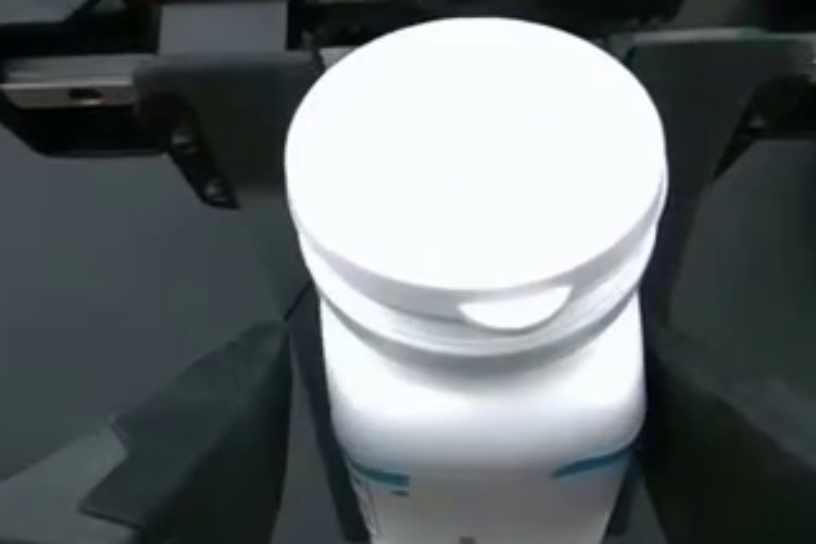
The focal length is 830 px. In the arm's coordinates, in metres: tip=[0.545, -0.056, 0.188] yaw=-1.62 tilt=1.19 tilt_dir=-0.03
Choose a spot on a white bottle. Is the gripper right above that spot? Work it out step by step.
White bottle: pixel (476, 141)
Where the gripper would land: (454, 368)
Error right in the picture ≈ 0.002 m
Error up in the picture ≈ -0.001 m
Picture right, in the arm's axes = (cos(yaw), sin(yaw)) = (cos(-1.62), sin(-1.62)) = (-0.049, -0.999)
Picture up, in the arm's axes = (-sin(yaw), cos(yaw)) = (0.999, -0.049)
Move = error right × picture right + error up × picture up = 0.002 × (-0.049, -0.999) + (-0.001) × (0.999, -0.049) = (-0.001, -0.002) m
New position = tip + move = (0.545, -0.056) + (-0.001, -0.002) = (0.544, -0.058) m
Distance to move = √((-0.001)² + (-0.002)²) = 0.002 m
Lined up (within 0.02 m)? 0.002 < 0.02, so yes
